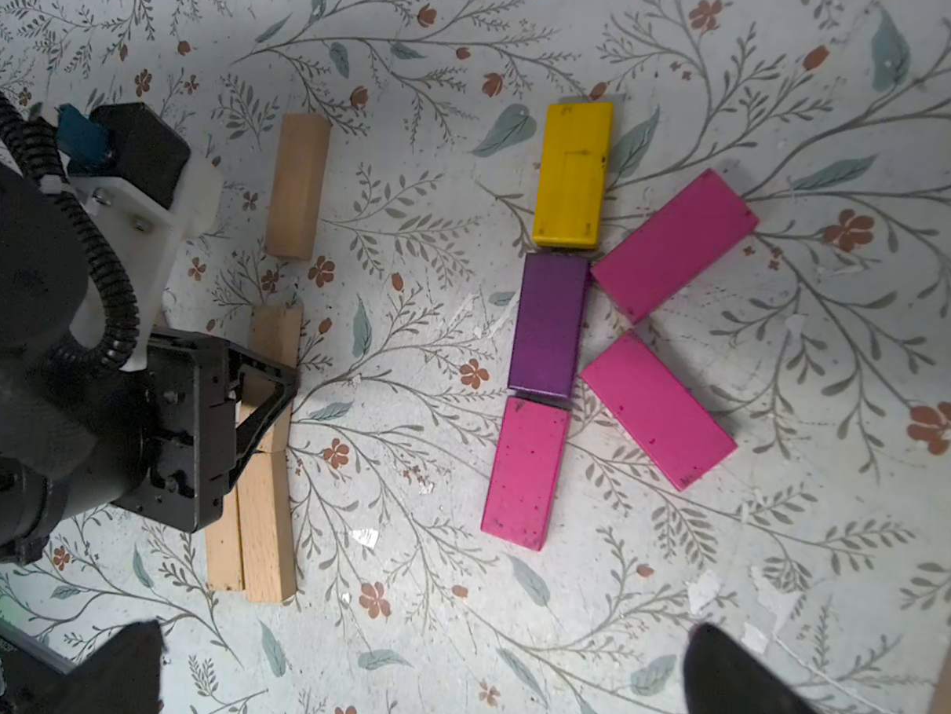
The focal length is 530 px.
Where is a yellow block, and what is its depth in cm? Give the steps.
Position in the image: (577, 125)
Endpoints: (540, 170), (605, 178)
Span in the image = √((605 - 540)² + (178 - 170)²) = 65 px
True span ≈ 2.9 cm
Depth = focal length × true span / span in the image = 530 × 2.9 / 65 = 23.6 cm
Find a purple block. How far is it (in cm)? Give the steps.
Position in the image: (552, 305)
Endpoints: (517, 321), (579, 329)
Span in the image = √((579 - 517)² + (329 - 321)²) = 63 px
True span ≈ 2.8 cm
Depth = focal length × true span / span in the image = 530 × 2.8 / 63 = 23.6 cm
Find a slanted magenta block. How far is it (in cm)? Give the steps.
Position in the image: (530, 443)
Endpoints: (511, 541), (539, 403)
Span in the image = √((539 - 511)² + (541 - 403)²) = 141 px
True span ≈ 6.0 cm
Depth = focal length × true span / span in the image = 530 × 6.0 / 141 = 22.6 cm
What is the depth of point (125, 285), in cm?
17.3
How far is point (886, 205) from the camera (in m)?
0.206
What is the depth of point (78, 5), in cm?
39.7
